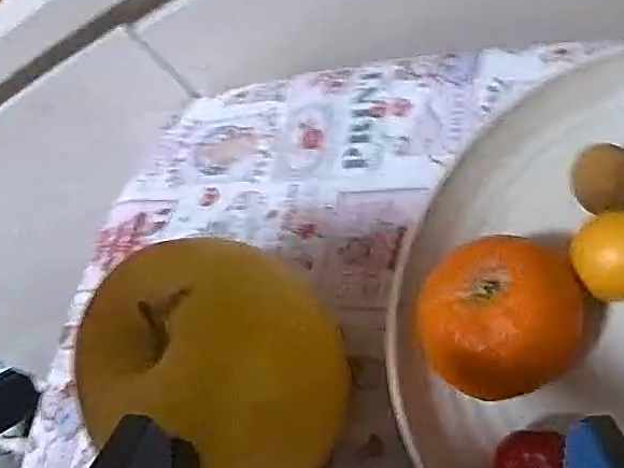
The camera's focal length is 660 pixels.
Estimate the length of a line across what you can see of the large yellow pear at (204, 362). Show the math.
True size ≈ 9.1 cm
Edge pixels: (97, 290), (331, 447)
Size in pixels = √((331 - 97)² + (447 - 290)²) = 282 px
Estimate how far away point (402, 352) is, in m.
0.214
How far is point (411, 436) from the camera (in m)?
0.197
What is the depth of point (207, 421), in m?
0.176
